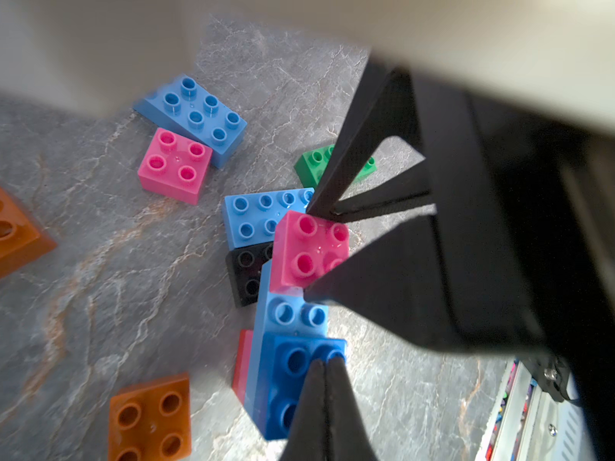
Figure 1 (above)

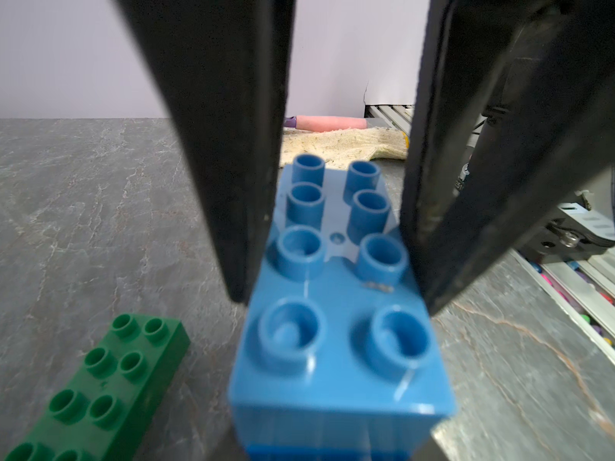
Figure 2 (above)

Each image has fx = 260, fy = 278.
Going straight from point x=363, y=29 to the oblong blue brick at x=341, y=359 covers 0.54 metres.
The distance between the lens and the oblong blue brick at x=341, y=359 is 0.05 metres.
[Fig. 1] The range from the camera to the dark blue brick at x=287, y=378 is 0.10 metres.
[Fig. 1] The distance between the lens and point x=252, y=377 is 0.11 metres.
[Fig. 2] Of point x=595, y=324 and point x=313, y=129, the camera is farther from point x=313, y=129.
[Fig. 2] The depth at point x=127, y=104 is 0.43 metres.
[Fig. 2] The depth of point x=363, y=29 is 0.44 metres.
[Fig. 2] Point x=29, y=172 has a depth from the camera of 0.29 metres.
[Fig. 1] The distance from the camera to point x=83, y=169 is 0.16 metres.
